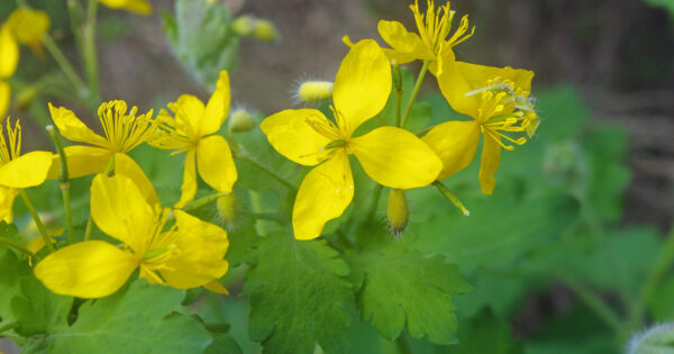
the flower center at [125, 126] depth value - 5 inches
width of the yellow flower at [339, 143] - 1 inch
